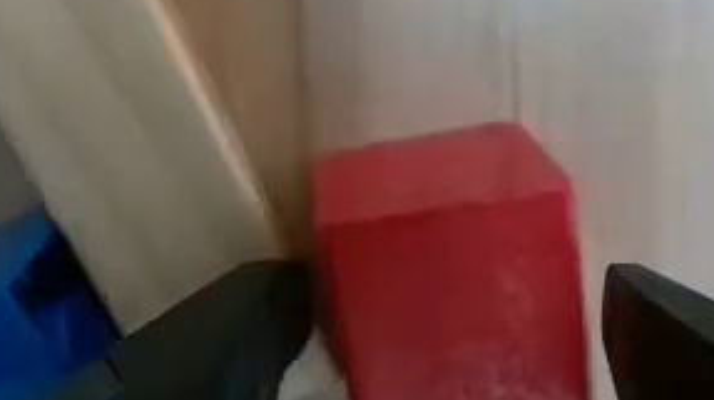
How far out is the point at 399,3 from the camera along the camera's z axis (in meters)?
0.108

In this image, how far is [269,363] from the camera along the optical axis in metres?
0.099

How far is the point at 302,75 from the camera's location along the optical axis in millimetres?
110

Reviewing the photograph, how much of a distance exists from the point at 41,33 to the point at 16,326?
0.034 m

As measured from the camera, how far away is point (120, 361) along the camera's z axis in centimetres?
7.6

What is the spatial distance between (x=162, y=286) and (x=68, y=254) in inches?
0.53

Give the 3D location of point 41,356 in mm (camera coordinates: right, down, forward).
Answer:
(-37, 18, 95)

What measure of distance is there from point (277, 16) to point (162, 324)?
0.044 m

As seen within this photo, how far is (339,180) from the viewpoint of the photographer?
0.339ft

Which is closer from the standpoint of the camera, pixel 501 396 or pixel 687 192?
pixel 501 396

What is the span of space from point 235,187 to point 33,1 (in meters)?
0.032

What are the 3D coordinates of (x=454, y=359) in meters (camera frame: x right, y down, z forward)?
(0.011, 0.019, 0.096)

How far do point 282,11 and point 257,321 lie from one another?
0.042 metres

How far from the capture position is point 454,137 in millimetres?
111

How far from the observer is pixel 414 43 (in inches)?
4.31

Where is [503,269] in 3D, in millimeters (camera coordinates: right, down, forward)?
(17, 8, 93)

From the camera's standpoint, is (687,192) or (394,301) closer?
(394,301)

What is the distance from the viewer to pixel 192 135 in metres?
0.097

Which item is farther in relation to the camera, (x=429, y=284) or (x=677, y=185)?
(x=677, y=185)

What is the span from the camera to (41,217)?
0.110 meters

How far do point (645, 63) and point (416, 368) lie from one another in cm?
5.4
